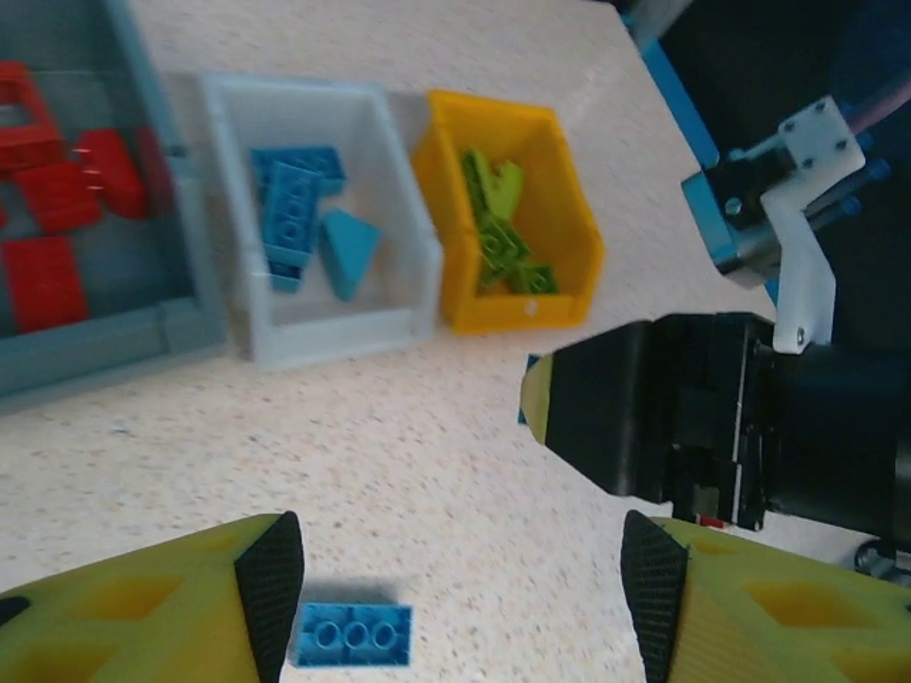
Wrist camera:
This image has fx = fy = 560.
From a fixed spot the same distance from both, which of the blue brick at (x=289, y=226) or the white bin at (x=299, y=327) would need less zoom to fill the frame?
the white bin

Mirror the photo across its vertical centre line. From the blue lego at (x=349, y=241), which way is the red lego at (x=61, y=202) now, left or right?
right

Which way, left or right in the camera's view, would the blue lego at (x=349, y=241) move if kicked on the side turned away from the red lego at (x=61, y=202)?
left

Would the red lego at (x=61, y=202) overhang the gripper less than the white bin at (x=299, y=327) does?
yes

